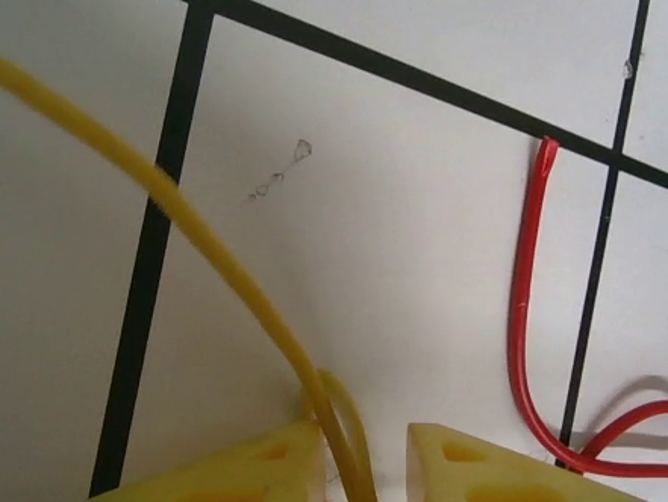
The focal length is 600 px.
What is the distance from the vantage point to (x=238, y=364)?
0.095 m

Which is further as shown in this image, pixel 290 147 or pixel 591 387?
pixel 591 387

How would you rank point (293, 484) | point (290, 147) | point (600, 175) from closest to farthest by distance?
point (293, 484)
point (290, 147)
point (600, 175)

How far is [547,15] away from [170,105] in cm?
8.1

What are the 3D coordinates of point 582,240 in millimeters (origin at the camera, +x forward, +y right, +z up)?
(133, 56, 2)

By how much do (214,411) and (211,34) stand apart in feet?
0.186

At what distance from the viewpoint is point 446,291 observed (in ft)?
0.376

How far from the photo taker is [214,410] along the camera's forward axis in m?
0.094

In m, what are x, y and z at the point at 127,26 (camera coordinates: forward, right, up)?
(0.082, -0.028, 0.031)

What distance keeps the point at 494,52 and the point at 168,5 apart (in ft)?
0.206

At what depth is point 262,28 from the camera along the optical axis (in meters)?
0.091

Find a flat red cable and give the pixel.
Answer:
(521, 305)

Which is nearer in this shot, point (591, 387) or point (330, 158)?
point (330, 158)

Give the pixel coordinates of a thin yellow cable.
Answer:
(131,161)

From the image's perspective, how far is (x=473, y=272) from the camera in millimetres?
118

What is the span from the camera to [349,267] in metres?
0.103

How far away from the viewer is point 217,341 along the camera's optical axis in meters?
0.093

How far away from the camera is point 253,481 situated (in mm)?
73

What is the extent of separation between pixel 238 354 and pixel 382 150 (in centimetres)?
4.2
